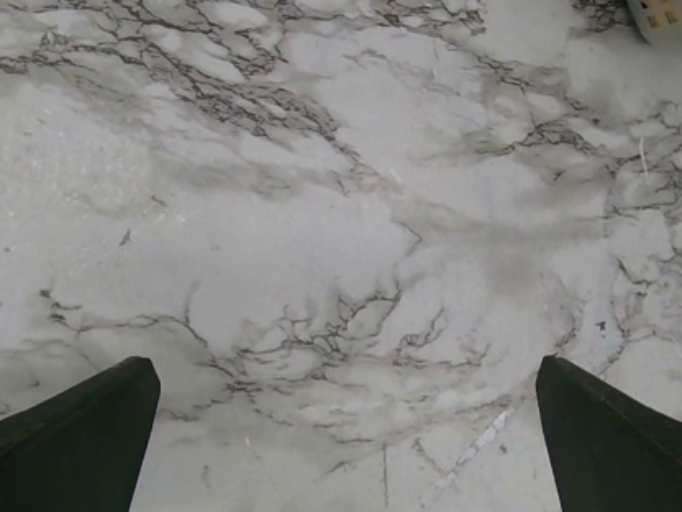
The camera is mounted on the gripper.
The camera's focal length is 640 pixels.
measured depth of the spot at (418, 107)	29.6 cm
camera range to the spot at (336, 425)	28.9 cm
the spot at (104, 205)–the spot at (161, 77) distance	5.5 cm
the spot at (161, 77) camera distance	26.0 cm
